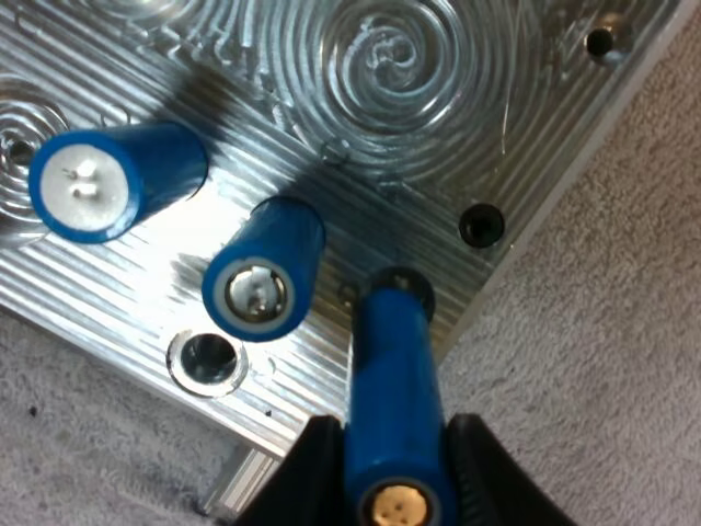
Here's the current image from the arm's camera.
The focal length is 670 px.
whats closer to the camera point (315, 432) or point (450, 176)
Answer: Point (315, 432)
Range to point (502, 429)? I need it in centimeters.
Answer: Approximately 22.9 centimeters
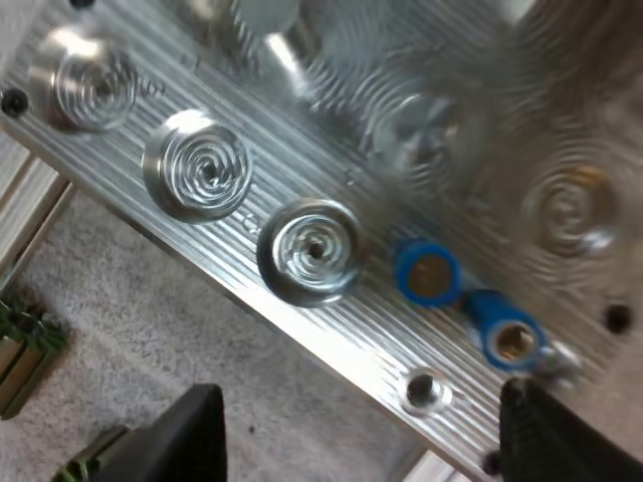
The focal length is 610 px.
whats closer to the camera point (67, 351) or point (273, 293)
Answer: Point (273, 293)
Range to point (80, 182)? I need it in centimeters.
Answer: Approximately 22.7 centimeters
